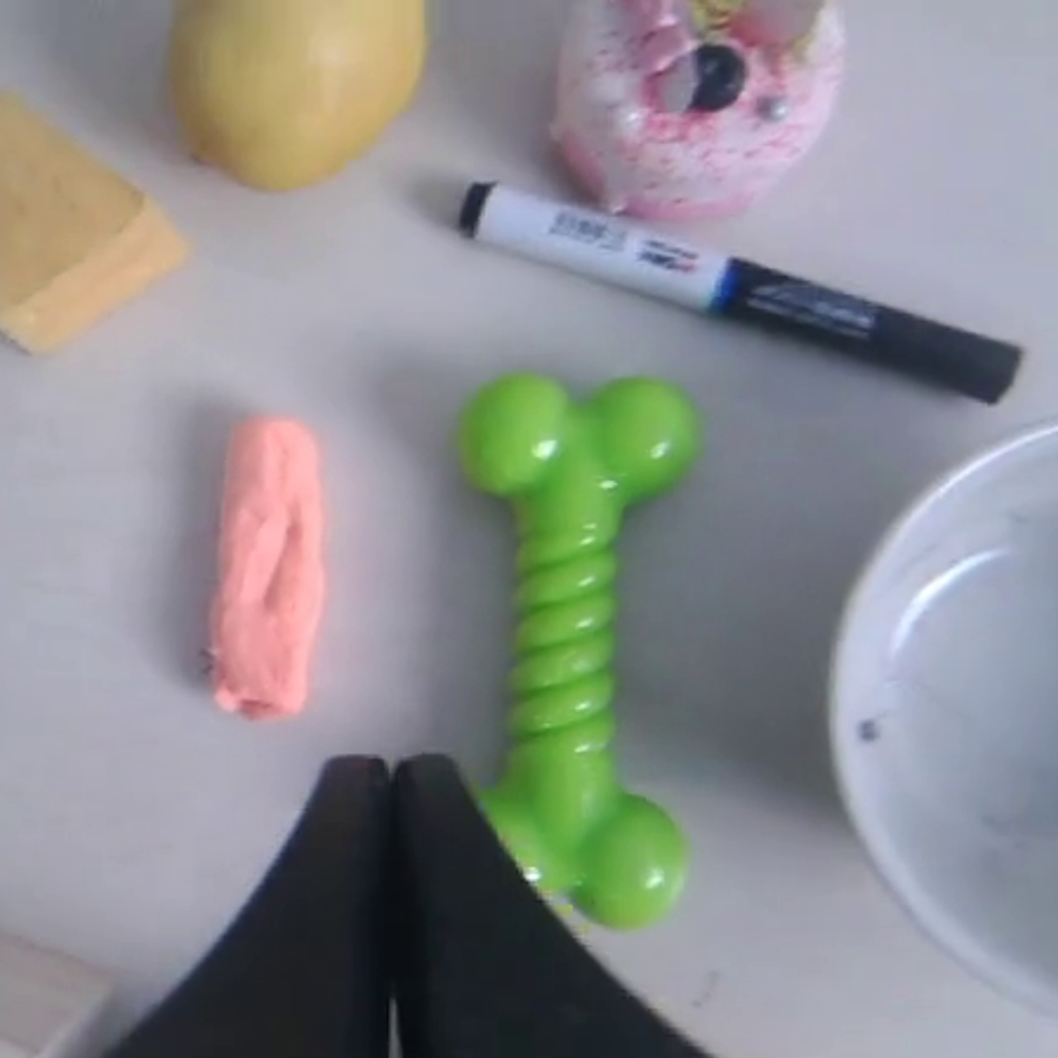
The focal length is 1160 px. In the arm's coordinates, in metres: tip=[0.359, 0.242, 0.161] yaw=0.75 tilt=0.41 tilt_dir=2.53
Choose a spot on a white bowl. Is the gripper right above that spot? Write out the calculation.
White bowl: at (983, 696)
Going straight down, the gripper lands at: (434, 684)
Offset right in the picture: about 0.134 m
Offset up in the picture: about 0.003 m
Picture right, in the arm's axes = (cos(yaw), sin(yaw)) = (cos(0.75), sin(0.75)) = (0.732, 0.682)
Picture up, in the arm's axes = (-sin(yaw), cos(yaw)) = (-0.682, 0.732)
Move = offset right * picture right + offset up * picture up = 0.134 * (0.732, 0.682) + 0.003 * (-0.682, 0.732) = (0.096, 0.094) m
New position = tip + move = (0.359, 0.242) + (0.096, 0.094) = (0.455, 0.336) m
Distance to move = sqrt(0.096^2 + 0.094^2) = 0.134 m
Lined up (within 0.02 m)? 0.134 >= 0.02, so no
